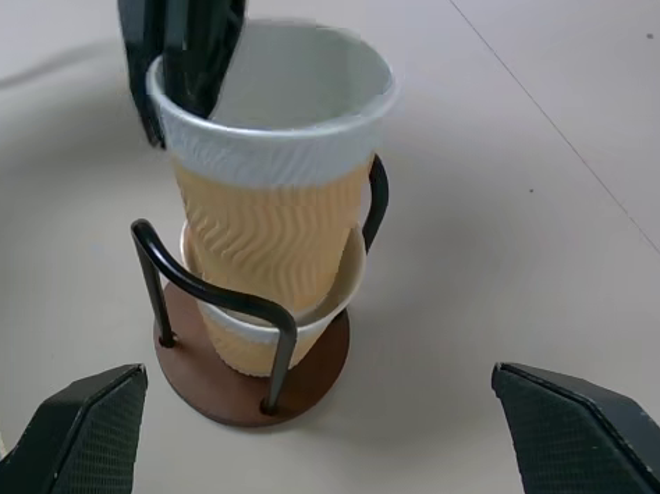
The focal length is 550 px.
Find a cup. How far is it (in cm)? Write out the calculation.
Position in the image: (273, 170)
Opposite edges: (163, 126), (361, 186)
Apparent size = √((361 - 163)² + (186 - 126)²) = 207 px
Real size ≈ 5.9 cm
Distance = focal length · real size / apparent size = 550 · 5.9 / 207 = 15.7 cm
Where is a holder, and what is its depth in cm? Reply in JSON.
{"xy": [210, 387], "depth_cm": 27.5}
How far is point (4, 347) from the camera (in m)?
0.286
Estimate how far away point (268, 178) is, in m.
0.147
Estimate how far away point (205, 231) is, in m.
0.177
